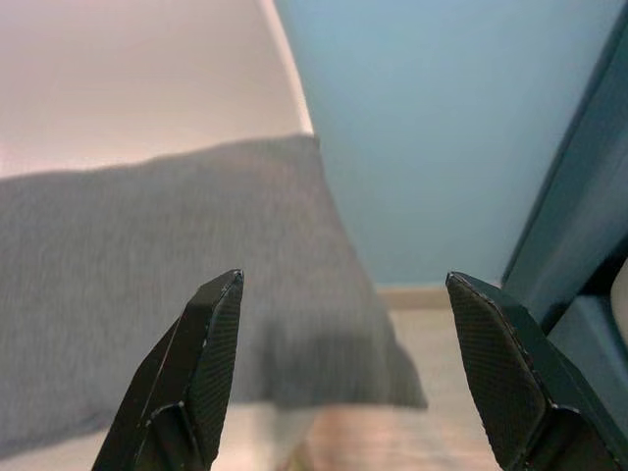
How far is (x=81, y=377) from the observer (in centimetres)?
23.5

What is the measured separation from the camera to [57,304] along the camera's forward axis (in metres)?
0.251

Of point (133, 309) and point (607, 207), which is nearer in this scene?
point (133, 309)

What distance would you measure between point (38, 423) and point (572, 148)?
24.60 inches

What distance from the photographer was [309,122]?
1.477 feet

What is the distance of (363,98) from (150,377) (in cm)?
49.6

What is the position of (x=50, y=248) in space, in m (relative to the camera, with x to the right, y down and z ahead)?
(-0.184, 0.012, 0.278)

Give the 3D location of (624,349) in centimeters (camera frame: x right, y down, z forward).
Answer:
(41.9, 15.9, 53.3)

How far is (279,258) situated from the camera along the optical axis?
27.0cm

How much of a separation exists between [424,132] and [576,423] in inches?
21.07

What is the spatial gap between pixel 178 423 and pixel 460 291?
0.231ft

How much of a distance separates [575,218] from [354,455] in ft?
1.624

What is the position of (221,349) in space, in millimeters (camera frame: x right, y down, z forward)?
(-20, 26, 88)

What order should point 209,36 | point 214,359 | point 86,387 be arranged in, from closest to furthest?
point 214,359 < point 86,387 < point 209,36

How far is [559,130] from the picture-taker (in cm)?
54.7

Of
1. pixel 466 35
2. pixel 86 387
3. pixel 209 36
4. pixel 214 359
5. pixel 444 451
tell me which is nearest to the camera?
pixel 214 359

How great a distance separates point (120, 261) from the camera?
0.269m

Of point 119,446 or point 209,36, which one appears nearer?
point 119,446

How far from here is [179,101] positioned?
1.385ft

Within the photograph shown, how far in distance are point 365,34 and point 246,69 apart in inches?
6.01

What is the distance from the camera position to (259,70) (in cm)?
40.8

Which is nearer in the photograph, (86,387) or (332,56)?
(86,387)

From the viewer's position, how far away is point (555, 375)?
0.071 metres
